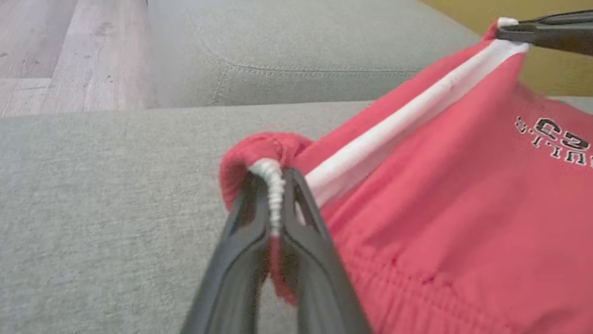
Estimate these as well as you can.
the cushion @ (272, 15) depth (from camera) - 49.4 cm
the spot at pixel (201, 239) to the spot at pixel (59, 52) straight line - 112.4 cm
